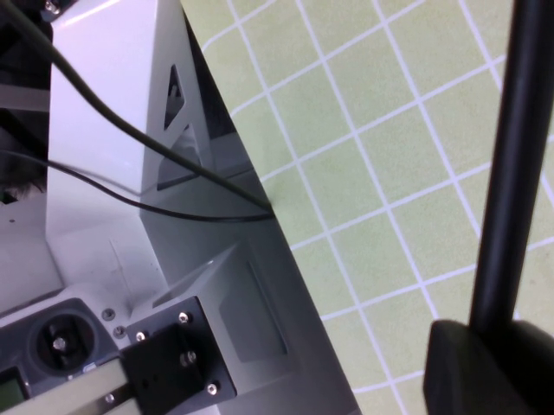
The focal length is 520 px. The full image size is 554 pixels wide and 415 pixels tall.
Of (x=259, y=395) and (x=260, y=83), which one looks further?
(x=259, y=395)

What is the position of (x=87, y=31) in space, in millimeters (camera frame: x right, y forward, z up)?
(-135, 389, 135)

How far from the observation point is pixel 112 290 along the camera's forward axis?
1.735 ft

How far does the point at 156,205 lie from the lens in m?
0.51

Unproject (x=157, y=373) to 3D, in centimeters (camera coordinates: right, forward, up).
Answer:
(-7.0, 32.6, -10.0)

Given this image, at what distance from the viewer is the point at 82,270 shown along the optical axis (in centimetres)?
54.2

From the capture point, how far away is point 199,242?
55.6cm

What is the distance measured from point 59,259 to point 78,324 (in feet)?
0.41

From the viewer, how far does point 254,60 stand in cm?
32.3

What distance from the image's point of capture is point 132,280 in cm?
51.8

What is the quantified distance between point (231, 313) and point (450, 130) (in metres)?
0.23

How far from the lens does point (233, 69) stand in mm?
330

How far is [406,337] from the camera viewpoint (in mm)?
309

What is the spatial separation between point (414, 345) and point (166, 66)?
0.888 feet

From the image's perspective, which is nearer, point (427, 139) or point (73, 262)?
point (427, 139)

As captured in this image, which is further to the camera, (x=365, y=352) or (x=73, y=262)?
(x=73, y=262)

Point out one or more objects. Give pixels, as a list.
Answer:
- black pen (518, 147)

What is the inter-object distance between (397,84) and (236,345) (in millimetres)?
219
